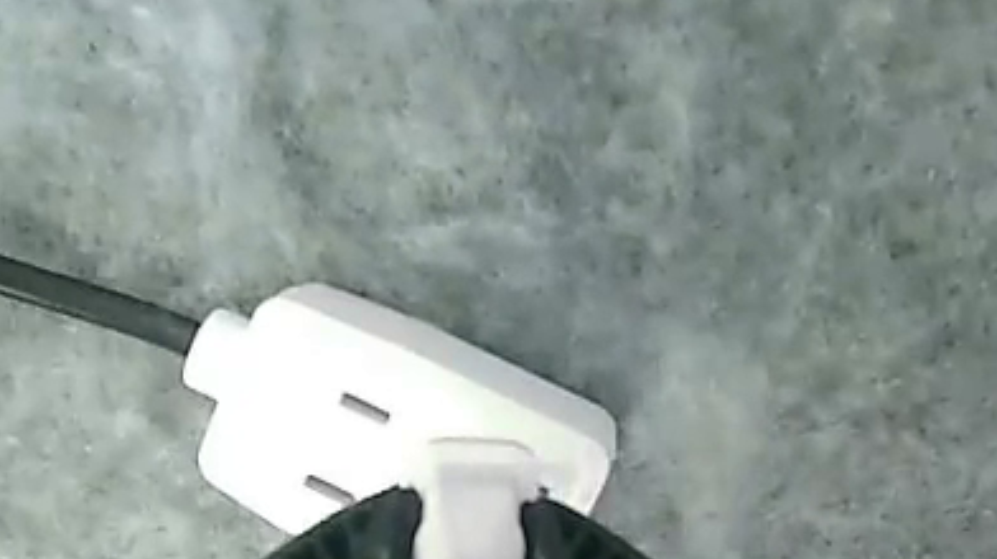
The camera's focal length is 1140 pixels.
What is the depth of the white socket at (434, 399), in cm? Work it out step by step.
Physical span ≈ 5.0 cm
Edge pixels: (212, 415), (564, 390)
Span in pixels = √((564 - 212)² + (415 - 390)²) = 353 px
Distance = focal length × physical span / span in pixels = 1140 × 5.0 / 353 = 16.1 cm
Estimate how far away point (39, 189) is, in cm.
16.4
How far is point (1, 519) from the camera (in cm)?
17.5
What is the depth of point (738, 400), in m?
0.16
